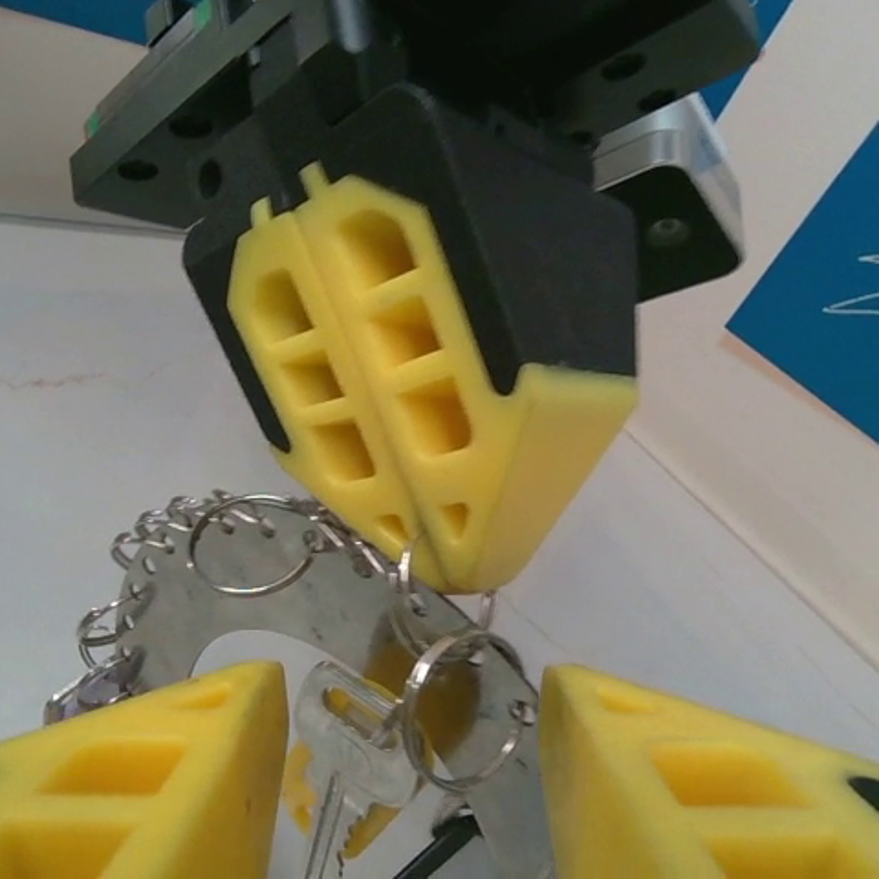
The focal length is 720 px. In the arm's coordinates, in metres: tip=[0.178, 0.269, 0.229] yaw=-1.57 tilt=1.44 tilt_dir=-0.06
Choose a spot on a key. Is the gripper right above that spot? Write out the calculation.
Key: pixel (359, 770)
Going straight down, the gripper lands: below the image
Offset right in the image: about 0.003 m
Offset up in the image: about 0.007 m
Image right, in the arm's axes = (cos(yaw), sin(yaw)) = (cos(-1.57), sin(-1.57)) = (0.001, -1.000)
Image up, in the arm's axes = (-sin(yaw), cos(yaw)) = (1.000, 0.001)
Move = offset right * image right + offset up * image up = 0.003 * (0.001, -1.000) + 0.007 * (1.000, 0.001) = (0.007, -0.003) m
New position = tip + move = (0.178, 0.269) + (0.007, -0.003) = (0.185, 0.266) m
Length of the move = sqrt(0.007^2 + (-0.003)^2) = 0.008 m
Lined up (within 0.02 m)? 0.008 < 0.02, so yes
